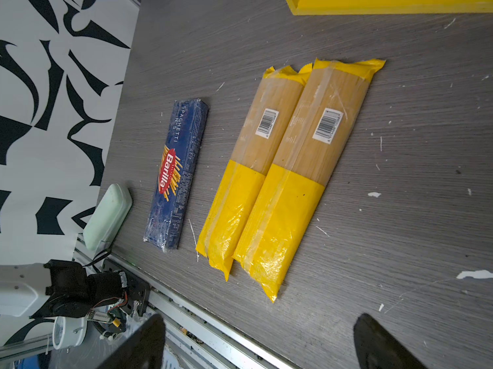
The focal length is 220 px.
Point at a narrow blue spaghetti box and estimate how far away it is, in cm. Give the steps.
Position in the image: (186, 126)
Endpoints: (159, 247), (193, 99)
Apparent span = sqrt((193 - 159)**2 + (247 - 99)**2) = 152 px
True span ~ 26.8 cm
Depth = focal length * true span / apparent span = 220 * 26.8 / 152 = 38.8 cm
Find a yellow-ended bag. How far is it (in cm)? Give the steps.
Position in the image: (280, 87)
Endpoints: (210, 264), (290, 66)
Apparent span = sqrt((290 - 210)**2 + (264 - 66)**2) = 214 px
True span ~ 31.2 cm
Depth = focal length * true span / apparent span = 220 * 31.2 / 214 = 32.1 cm
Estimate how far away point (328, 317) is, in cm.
26.1
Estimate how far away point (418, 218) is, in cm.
22.9
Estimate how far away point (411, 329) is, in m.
0.218
